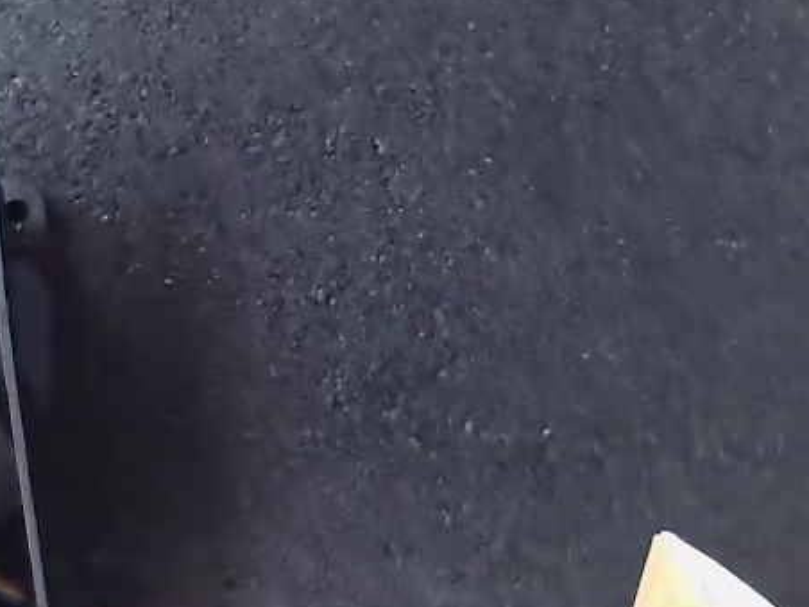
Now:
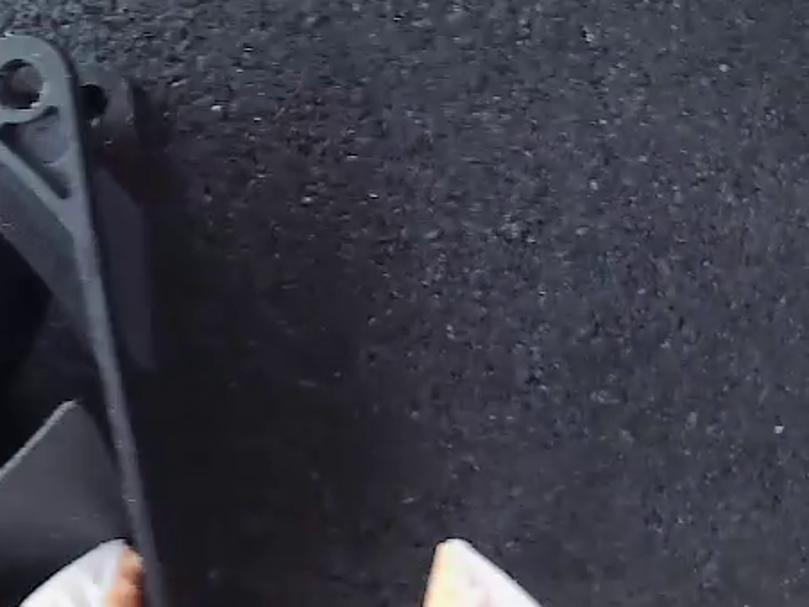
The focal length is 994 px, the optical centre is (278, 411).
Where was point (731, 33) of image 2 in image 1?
[495, 133]
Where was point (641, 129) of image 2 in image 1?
[419, 214]
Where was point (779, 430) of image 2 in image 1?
[547, 432]
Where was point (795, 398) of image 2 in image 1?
[559, 406]
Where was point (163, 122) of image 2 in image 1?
[67, 229]
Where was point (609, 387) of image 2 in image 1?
[398, 406]
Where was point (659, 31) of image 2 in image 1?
[436, 138]
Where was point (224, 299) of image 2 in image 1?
[111, 353]
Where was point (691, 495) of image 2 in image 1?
[473, 489]
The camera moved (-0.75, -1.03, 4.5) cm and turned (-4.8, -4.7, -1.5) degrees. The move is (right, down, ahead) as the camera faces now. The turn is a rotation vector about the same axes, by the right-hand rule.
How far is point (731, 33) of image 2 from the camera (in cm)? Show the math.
Match in image 1: (495, 133)
Lens distortion: too large to triangulate
Depth by eye ~ 10.4 cm
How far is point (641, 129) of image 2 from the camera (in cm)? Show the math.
Match in image 1: (419, 214)
Lens distortion: too large to triangulate
Depth by eye ~ 10.8 cm
